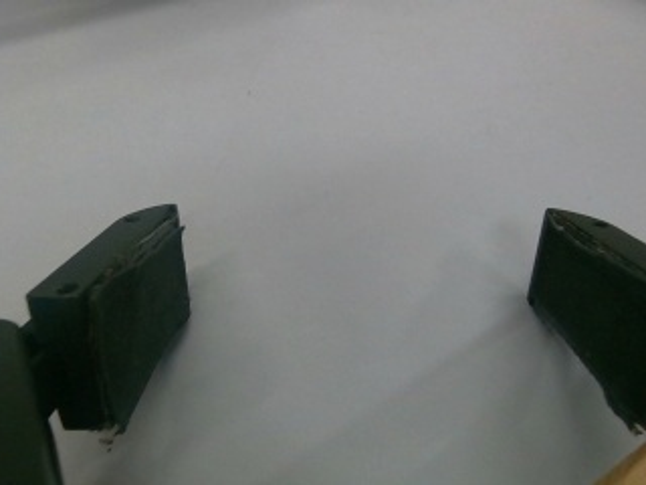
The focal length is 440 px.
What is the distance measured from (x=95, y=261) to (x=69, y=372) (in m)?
0.017

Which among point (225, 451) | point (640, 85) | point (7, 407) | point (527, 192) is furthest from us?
point (640, 85)

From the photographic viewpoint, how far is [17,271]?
108 millimetres

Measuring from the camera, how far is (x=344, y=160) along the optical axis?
0.129 m

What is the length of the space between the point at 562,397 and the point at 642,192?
70 millimetres

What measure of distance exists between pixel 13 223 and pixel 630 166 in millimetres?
176

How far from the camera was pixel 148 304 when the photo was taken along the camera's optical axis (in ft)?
0.253

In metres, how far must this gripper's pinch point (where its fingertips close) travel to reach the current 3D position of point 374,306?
0.015

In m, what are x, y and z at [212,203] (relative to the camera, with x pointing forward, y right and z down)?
(0.120, -0.030, -0.011)

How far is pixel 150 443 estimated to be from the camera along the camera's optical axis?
3.42 inches

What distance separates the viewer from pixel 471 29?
16.8 cm

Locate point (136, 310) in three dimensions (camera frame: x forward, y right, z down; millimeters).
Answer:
(73, -31, 11)

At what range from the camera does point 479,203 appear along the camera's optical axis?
12.1cm

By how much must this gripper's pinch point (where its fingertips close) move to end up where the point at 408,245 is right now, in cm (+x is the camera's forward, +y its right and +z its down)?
(0.2, 1.0, -0.1)

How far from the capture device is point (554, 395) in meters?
0.092

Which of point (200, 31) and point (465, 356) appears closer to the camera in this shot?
point (465, 356)

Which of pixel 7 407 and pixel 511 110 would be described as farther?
pixel 511 110

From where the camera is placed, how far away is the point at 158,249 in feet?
0.261

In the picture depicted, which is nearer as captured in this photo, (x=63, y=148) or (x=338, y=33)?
(x=63, y=148)

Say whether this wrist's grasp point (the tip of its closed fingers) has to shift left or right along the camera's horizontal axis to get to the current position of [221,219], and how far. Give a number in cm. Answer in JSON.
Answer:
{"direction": "left", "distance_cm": 3.9}

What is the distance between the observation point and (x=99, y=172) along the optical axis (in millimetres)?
125

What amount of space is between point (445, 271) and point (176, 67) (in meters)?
0.114

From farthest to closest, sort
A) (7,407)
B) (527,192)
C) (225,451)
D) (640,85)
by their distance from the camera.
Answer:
1. (640,85)
2. (527,192)
3. (225,451)
4. (7,407)

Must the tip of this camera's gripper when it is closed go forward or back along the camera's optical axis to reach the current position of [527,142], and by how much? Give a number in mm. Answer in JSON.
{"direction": "forward", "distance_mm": 23}

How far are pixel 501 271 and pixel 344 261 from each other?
0.040 metres

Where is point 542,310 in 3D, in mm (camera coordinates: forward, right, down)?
(98, 50, 15)

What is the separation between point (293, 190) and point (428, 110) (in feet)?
0.180
